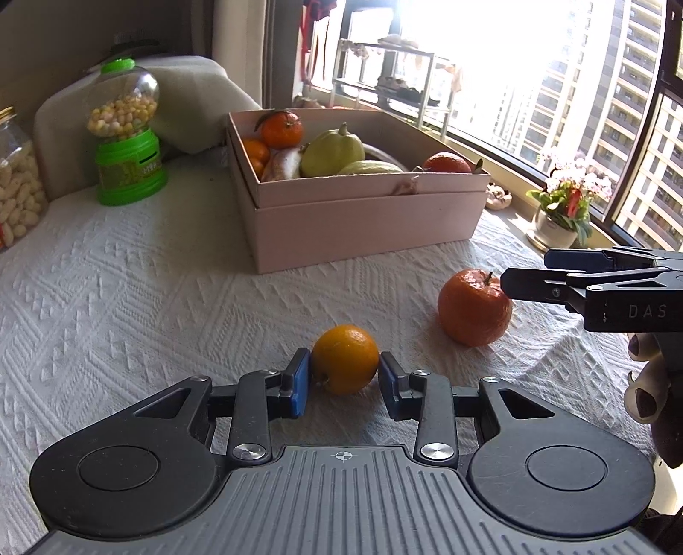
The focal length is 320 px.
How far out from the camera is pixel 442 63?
1598 mm

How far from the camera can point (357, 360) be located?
0.426 feet

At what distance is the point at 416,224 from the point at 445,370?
0.117 metres

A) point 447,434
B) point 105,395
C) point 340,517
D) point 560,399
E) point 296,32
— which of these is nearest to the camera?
point 340,517

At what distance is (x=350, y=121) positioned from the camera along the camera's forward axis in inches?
13.89

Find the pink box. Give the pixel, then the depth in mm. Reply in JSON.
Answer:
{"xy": [363, 214], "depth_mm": 213}

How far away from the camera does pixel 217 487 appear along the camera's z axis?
5.0 cm

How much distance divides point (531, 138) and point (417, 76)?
2.815 ft

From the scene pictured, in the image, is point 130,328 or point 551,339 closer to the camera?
point 130,328

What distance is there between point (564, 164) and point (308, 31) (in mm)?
1359

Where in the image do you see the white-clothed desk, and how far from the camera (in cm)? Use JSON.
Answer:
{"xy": [128, 299], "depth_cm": 17.9}

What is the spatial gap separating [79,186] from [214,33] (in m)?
0.332

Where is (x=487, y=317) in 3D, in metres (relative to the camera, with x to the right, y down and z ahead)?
(0.083, 0.020, 0.169)

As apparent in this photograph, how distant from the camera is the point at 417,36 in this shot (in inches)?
72.74

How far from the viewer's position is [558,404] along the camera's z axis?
0.155 meters

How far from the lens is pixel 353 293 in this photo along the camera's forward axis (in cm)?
21.1

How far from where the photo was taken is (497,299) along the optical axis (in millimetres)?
169

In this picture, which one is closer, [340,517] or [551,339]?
[340,517]

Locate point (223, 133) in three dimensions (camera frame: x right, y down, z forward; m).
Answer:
(-0.128, -0.161, 0.305)
